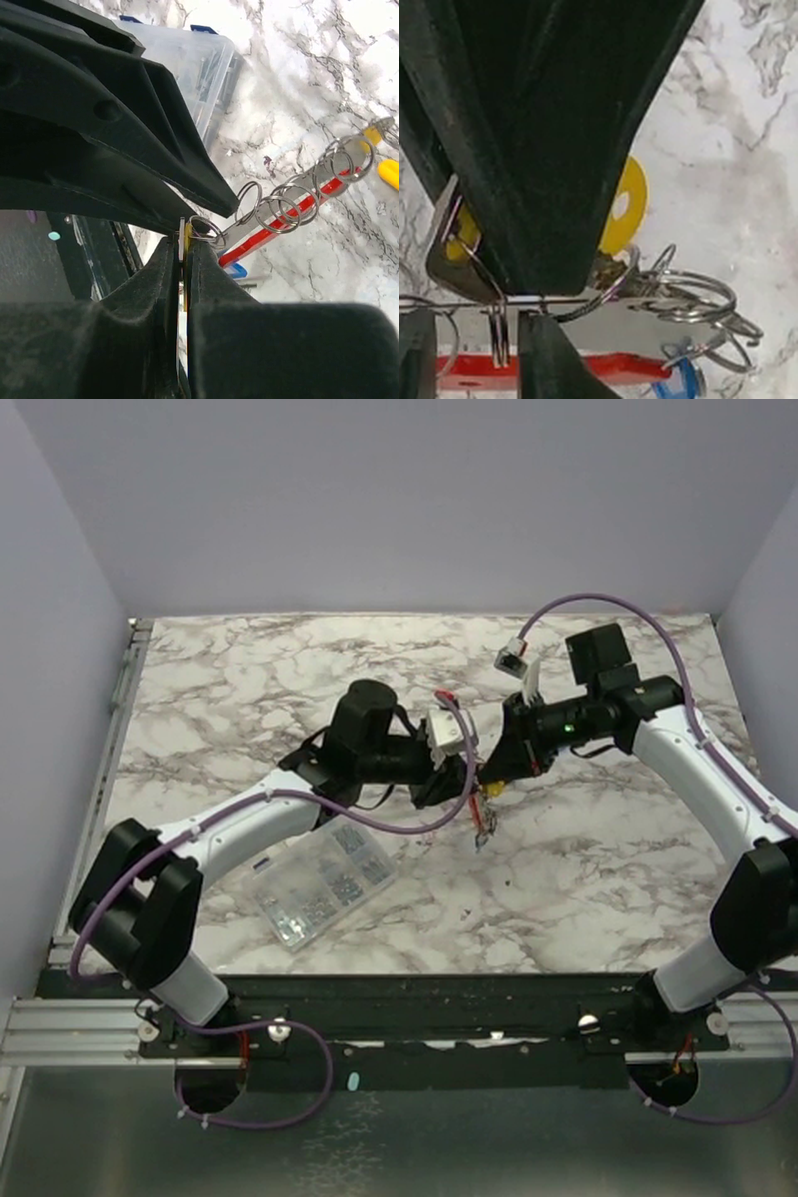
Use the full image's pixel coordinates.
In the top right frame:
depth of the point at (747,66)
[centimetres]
39.1 cm.
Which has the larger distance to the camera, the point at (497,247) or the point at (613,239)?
The point at (613,239).
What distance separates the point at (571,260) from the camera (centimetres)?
11.9 cm.
